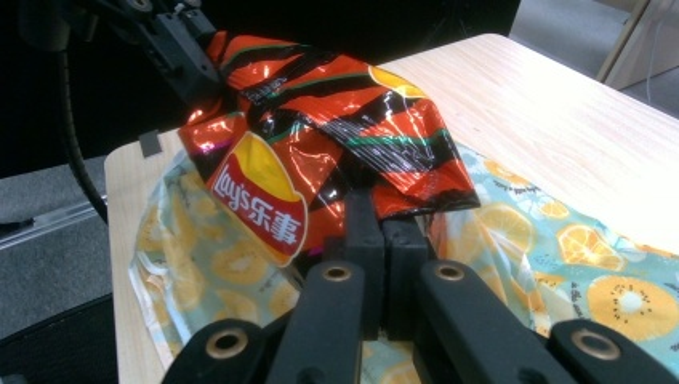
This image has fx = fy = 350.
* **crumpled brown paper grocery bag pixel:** not in this picture
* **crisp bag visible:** true
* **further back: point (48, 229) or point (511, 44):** point (48, 229)
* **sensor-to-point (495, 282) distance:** 241 millimeters
